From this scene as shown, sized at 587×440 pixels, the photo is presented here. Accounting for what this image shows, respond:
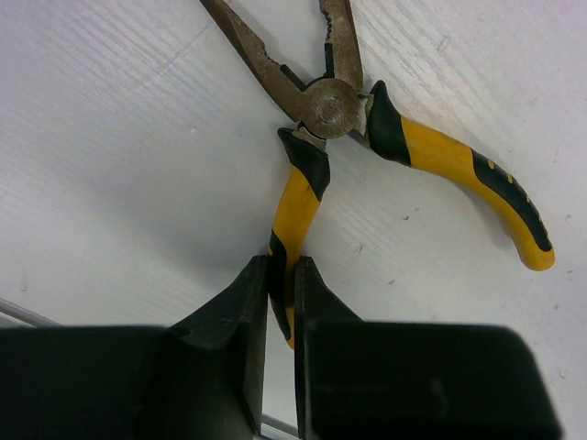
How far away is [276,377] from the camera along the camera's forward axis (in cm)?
18.2

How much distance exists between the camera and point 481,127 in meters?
0.127

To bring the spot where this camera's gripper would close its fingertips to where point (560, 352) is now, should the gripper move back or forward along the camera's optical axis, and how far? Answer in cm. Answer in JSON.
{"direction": "forward", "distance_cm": 3.8}

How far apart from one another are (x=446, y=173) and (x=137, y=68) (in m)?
0.105

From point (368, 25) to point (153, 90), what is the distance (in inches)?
2.76

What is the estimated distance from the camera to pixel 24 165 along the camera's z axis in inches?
4.81

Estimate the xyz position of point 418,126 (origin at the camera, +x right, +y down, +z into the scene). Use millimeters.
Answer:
(39, -31, 114)

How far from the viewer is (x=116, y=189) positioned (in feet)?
0.421

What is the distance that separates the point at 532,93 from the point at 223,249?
0.126m

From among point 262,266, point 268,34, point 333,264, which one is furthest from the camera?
point 333,264

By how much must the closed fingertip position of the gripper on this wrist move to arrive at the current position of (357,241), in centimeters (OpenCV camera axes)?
(3.1, -1.0, -0.3)

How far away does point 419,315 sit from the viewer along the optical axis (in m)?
0.168

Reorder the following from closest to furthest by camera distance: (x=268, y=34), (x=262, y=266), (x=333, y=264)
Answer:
(x=268, y=34) → (x=262, y=266) → (x=333, y=264)

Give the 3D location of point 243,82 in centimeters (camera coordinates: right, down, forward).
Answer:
(-1.7, -4.5, 11.4)

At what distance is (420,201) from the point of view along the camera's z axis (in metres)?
0.139

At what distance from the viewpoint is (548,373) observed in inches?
7.67

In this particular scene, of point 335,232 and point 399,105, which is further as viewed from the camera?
point 335,232

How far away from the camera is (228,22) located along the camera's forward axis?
0.101m

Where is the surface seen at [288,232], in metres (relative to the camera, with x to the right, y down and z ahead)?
(-0.003, 0.003, 0.128)

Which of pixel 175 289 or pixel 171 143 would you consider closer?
pixel 171 143

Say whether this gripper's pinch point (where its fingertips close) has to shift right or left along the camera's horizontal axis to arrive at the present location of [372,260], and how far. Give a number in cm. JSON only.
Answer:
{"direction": "right", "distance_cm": 3.8}

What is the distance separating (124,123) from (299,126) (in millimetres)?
58

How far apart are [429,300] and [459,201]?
0.164ft

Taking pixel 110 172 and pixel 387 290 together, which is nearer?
pixel 110 172

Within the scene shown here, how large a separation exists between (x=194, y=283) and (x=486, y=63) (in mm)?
135

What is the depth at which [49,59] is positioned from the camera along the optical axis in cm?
10.8

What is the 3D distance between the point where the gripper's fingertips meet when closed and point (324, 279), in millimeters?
20
